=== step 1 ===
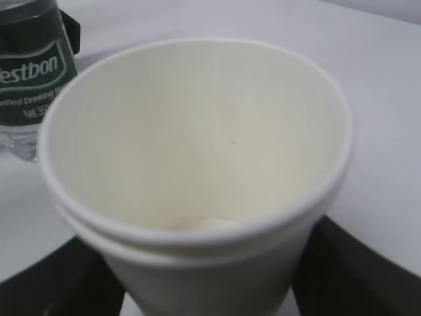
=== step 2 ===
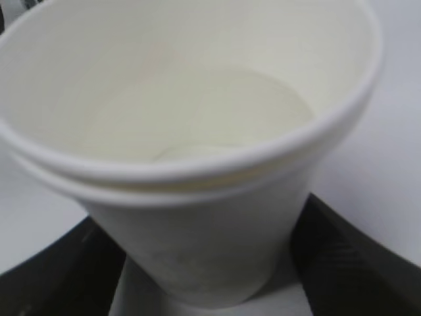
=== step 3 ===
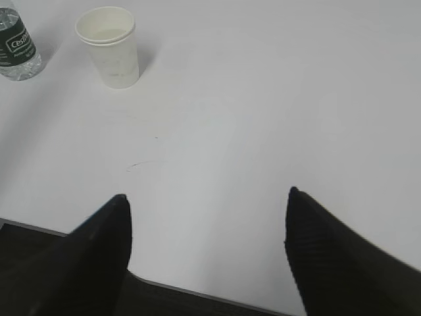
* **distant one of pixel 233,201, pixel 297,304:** Pixel 233,201.
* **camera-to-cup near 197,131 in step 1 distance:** 12.5 cm.
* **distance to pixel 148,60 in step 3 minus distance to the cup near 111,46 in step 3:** 12.8 cm.
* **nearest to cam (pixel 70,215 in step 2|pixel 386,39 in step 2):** Pixel 70,215 in step 2.
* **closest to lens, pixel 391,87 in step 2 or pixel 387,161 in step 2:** Pixel 387,161 in step 2.
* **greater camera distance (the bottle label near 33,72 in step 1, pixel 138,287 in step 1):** The bottle label near 33,72 in step 1.
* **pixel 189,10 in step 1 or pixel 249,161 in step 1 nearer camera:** Pixel 249,161 in step 1.
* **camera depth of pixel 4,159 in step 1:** 22.4 cm.
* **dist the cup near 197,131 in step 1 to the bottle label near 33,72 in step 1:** 7.9 cm.
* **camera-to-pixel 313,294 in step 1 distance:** 9.2 cm.
